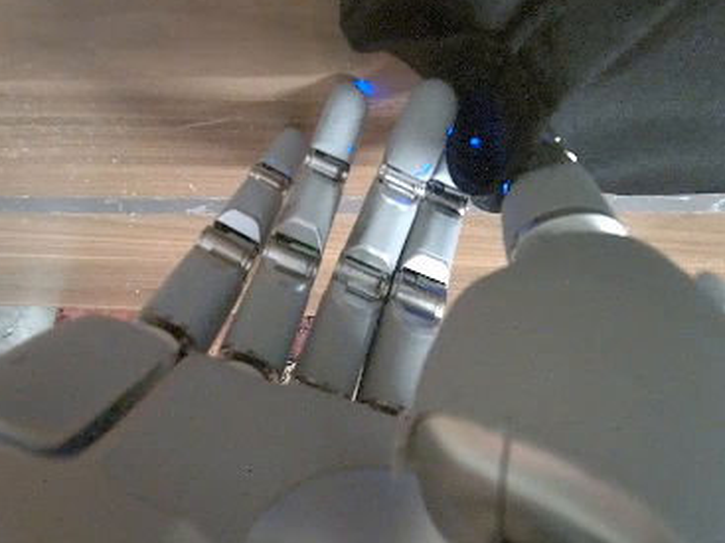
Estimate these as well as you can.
Which of the surface at [91, 12] or the surface at [54, 301] is the shorter distance from the camera? Answer in a sentence.
Measured from the camera, the closer of the surface at [91, 12] and the surface at [54, 301] is the surface at [91, 12].
Straight-line distance, the surface at [504, 0] to the surface at [54, 301]? Answer in a sentence.
Taking depth into account, the surface at [504, 0] and the surface at [54, 301] are 52.0 cm apart.
is the surface at [644, 178] nearer to camera compared to the surface at [251, 164]
Yep
How far would I have to move to get from the surface at [251, 164] to the surface at [192, 129] in a straight line? Answer in a sentence.
The surface at [251, 164] and the surface at [192, 129] are 2.9 cm apart.
How far is the surface at [504, 0] from me, looking through this camera? Answer in a sentence.
The z-distance from the camera to the surface at [504, 0] is 10.9 cm.
What is the distance between the camera and the surface at [2, 34]? Tell me briefly.
The surface at [2, 34] sits 13.4 cm from the camera.
how far between the surface at [91, 12] and the surface at [2, 34]
Answer in a sentence.
Going straight from the surface at [91, 12] to the surface at [2, 34] covers 3.4 cm.
distance from camera to the surface at [192, 129]? Answer in a sentence.
Looking through the camera, the surface at [192, 129] is about 17.4 cm away.
